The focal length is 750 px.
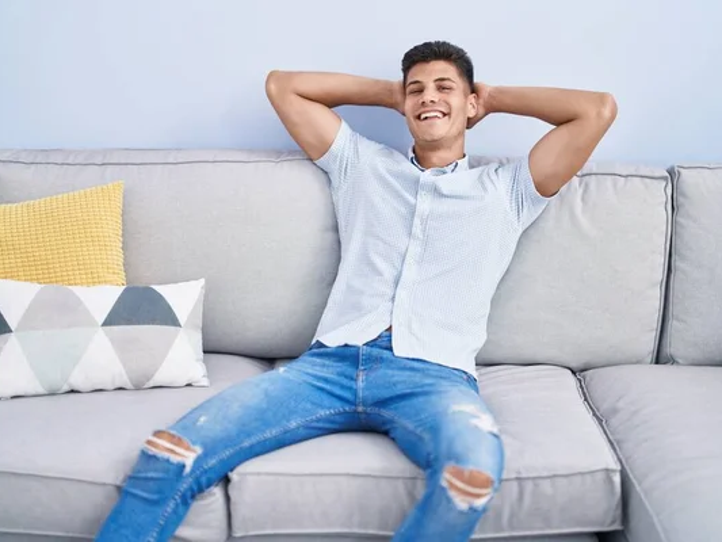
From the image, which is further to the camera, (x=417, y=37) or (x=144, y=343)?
(x=417, y=37)

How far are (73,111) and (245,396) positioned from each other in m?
1.16

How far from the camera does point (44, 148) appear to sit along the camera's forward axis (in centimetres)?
222

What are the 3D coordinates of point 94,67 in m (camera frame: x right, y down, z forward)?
(-0.76, -0.58, 2.15)

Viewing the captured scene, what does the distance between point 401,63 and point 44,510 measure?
138cm

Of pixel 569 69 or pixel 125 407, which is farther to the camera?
pixel 569 69

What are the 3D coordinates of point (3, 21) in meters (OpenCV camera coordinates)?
(-1.01, -0.71, 2.14)

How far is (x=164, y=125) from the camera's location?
218 centimetres

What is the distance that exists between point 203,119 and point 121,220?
444 mm

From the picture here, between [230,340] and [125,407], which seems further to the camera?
[230,340]

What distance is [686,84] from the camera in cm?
204

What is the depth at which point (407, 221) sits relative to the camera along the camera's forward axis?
1778mm

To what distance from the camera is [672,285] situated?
6.08ft

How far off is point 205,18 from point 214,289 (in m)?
0.77

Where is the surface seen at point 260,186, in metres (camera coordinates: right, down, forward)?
(-0.25, -0.21, 1.90)

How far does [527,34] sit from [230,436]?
4.38 feet

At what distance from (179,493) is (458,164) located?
100cm

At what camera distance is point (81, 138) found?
7.23 ft

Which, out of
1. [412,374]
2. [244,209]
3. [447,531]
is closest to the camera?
[447,531]

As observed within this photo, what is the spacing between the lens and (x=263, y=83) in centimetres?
213

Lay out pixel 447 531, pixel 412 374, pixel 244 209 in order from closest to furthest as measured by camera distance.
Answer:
1. pixel 447 531
2. pixel 412 374
3. pixel 244 209

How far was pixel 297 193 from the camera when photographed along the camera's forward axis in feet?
6.21

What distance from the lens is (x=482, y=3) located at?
2.02 metres
